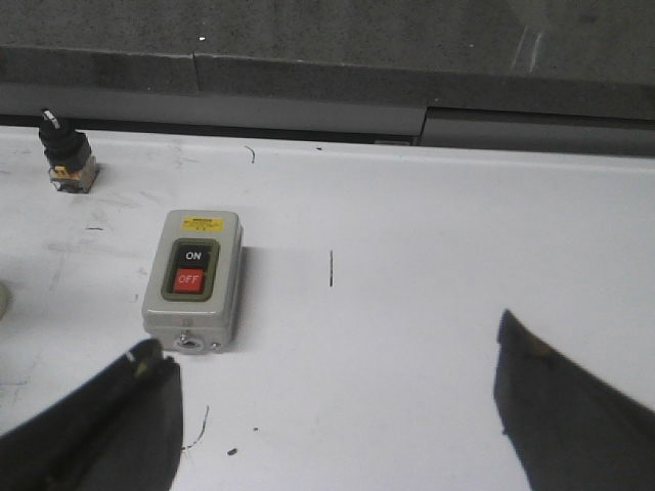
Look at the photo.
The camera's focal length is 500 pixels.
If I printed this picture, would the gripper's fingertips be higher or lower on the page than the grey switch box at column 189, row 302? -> Lower
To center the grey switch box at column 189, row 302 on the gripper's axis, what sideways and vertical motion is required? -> 3.7 in left, 3.6 in down
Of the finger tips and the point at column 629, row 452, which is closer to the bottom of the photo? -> The point at column 629, row 452
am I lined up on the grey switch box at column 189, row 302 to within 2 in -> Nope
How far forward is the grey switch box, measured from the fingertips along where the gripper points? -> Approx. 8.0 in
